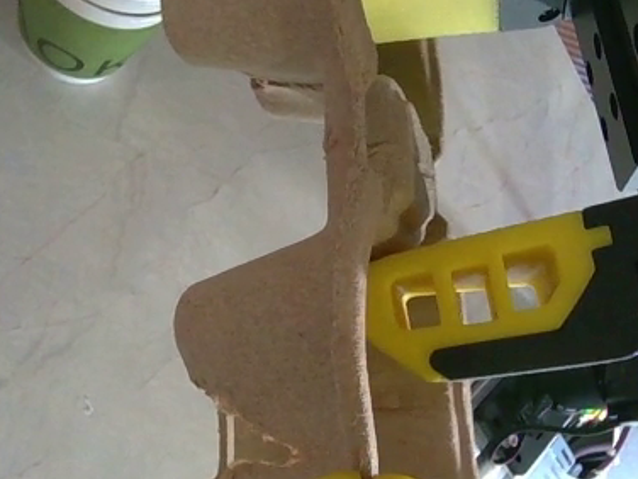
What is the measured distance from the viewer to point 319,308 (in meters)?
0.103

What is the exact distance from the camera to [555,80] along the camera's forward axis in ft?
2.248

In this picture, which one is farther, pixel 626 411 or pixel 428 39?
pixel 626 411

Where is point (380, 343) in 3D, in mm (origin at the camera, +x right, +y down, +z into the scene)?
(12, 20, 126)

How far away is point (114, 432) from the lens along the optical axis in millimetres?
395

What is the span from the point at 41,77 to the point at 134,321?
0.159 metres

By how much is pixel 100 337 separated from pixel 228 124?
0.558ft

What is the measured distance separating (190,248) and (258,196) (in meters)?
0.065

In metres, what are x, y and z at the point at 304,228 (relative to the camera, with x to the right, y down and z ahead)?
(-0.010, -0.008, 0.490)

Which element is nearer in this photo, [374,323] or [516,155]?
[374,323]

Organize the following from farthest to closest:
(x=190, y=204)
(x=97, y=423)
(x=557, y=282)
(x=190, y=204)
(x=97, y=423)
(x=557, y=282)

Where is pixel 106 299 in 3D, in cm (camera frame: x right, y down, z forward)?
(-12.8, 3.7, 40.9)

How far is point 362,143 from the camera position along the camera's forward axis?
0.105m

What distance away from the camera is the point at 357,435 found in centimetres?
9.1

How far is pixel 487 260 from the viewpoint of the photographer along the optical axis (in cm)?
11.7

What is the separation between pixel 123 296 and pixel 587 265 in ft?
1.144

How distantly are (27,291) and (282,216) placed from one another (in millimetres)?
175

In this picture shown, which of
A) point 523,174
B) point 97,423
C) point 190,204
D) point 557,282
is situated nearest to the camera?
point 557,282

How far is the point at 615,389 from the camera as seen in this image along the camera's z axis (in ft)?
1.570

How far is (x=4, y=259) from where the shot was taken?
386 mm

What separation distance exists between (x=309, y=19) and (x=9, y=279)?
324mm

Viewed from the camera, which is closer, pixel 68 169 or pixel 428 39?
pixel 428 39

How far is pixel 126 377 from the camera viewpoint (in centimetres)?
40.5
